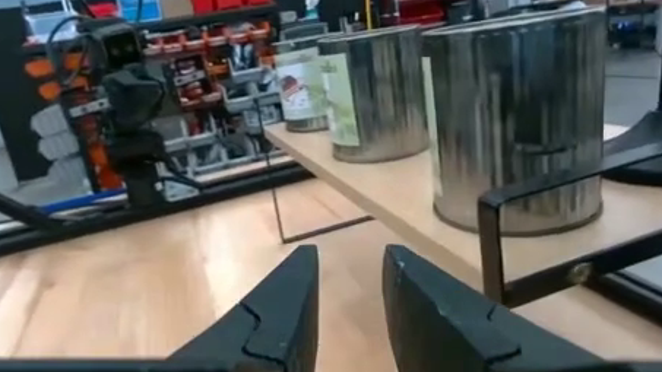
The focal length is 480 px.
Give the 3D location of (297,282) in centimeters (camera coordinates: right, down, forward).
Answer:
(-0.6, 1.7, 8.3)

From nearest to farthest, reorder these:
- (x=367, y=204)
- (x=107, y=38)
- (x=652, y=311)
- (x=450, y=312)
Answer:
(x=450, y=312), (x=367, y=204), (x=652, y=311), (x=107, y=38)

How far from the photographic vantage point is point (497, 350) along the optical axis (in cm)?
6.2

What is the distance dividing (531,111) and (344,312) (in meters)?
0.287

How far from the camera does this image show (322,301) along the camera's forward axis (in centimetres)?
45.2

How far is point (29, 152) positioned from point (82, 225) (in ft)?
12.219

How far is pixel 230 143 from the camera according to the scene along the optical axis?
248.1cm

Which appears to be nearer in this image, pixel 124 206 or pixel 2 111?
pixel 124 206

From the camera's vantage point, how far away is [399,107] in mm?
339

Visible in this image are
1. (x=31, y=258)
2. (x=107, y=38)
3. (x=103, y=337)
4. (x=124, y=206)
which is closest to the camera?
(x=103, y=337)

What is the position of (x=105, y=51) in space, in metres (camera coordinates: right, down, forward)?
(-0.275, -0.164, 0.557)

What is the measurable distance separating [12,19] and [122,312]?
407.0 cm

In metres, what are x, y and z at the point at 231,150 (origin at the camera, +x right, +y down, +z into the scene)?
(-0.530, -0.186, 2.486)

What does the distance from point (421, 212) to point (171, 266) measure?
40.6 cm

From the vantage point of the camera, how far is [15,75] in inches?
141.57

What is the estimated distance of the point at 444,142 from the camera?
22.0cm

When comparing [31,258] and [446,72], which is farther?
[31,258]

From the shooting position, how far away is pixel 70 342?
0.439 m

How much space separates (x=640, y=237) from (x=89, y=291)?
1.767 ft

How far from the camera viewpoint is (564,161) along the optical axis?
19.6 cm

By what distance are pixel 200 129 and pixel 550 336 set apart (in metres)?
2.431

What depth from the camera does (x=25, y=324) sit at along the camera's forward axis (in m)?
0.479

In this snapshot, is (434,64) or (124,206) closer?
(434,64)
